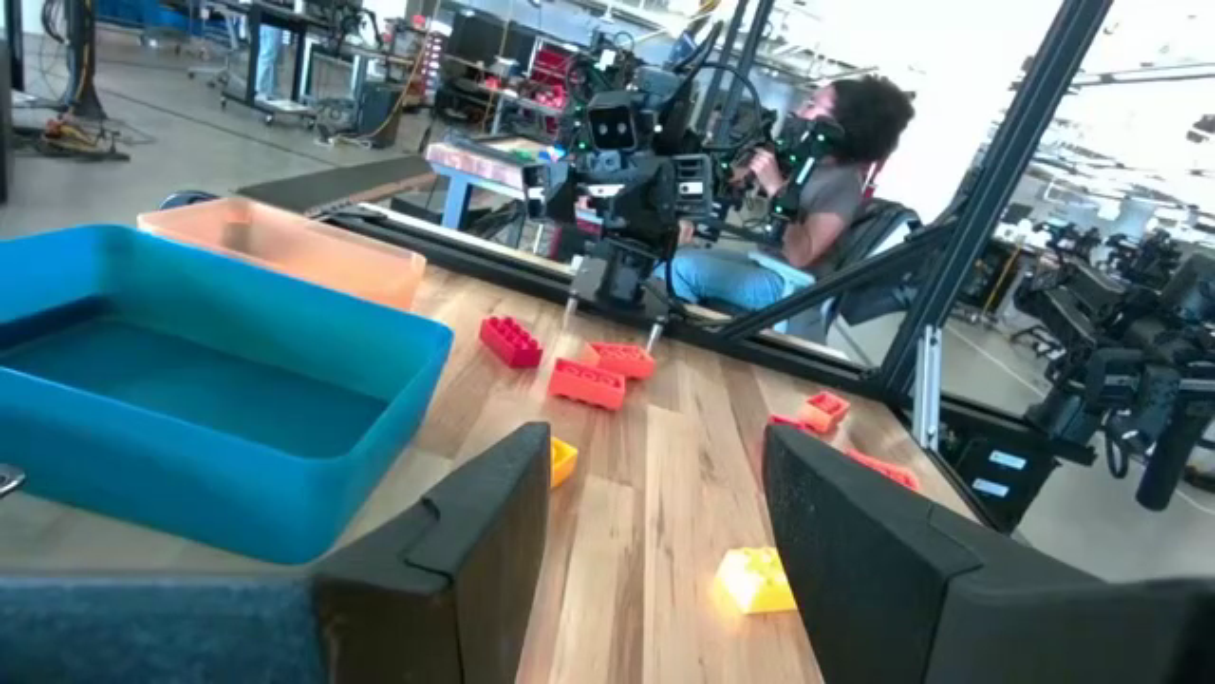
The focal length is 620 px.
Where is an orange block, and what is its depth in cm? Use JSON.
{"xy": [627, 360], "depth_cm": 59.9}
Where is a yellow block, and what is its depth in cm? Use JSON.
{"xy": [752, 578], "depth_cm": 35.5}
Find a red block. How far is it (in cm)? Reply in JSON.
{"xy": [507, 339], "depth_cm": 57.5}
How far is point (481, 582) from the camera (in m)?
0.068
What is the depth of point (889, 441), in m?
0.664
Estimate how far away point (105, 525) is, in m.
0.278
